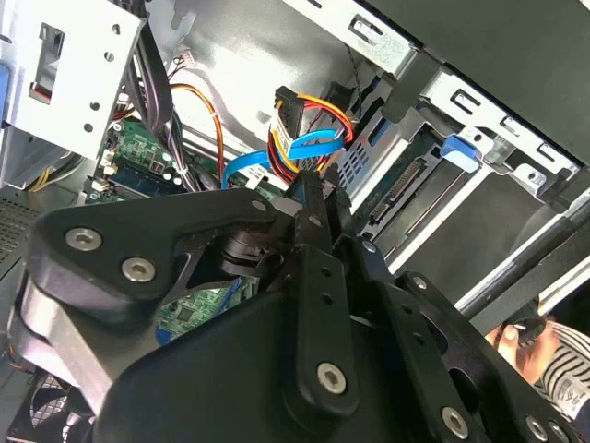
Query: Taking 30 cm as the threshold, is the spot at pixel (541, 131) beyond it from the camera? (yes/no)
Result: No
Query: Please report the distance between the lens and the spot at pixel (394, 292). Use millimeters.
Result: Around 98 mm
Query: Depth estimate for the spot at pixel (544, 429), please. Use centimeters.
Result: Around 8 cm
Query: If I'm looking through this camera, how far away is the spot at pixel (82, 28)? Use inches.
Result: Around 5 in
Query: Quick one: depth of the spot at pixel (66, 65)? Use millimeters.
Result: Around 131 mm
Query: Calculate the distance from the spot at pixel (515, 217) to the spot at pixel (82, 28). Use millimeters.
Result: Around 218 mm
